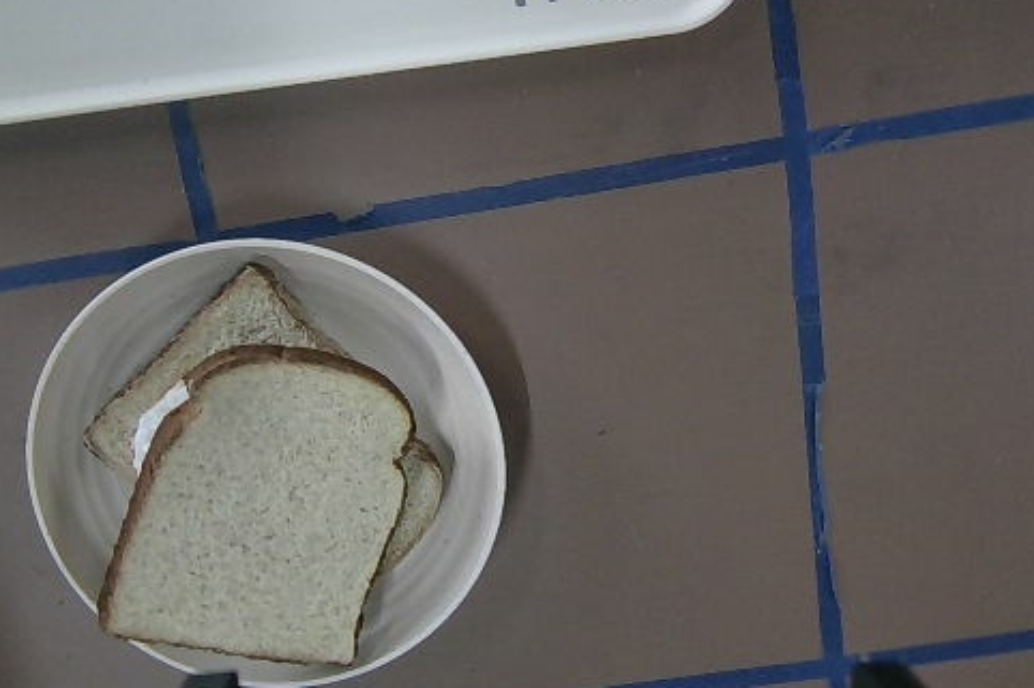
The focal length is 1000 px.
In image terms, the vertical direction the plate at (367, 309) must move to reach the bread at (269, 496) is down.
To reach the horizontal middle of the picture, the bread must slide right.
